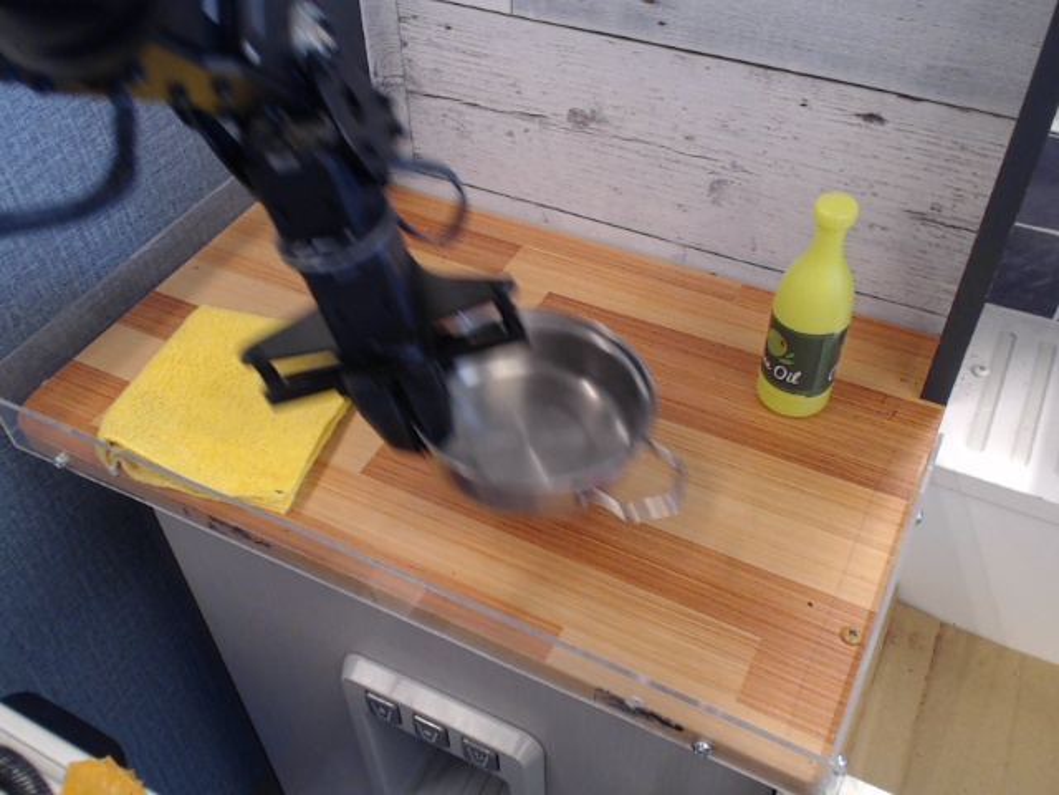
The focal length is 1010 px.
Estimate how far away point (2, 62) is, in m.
0.218
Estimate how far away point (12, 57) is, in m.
0.204
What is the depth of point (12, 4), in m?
0.195
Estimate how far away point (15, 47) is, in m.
0.203
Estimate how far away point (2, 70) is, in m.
0.224
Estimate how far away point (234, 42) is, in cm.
24.0
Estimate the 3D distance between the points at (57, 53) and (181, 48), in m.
0.032
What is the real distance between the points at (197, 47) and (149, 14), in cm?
3.2
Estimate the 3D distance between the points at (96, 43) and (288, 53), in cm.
7.1
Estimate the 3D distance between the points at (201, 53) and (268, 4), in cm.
3.2
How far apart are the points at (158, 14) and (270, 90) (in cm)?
6.3
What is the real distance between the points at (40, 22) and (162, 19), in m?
0.029
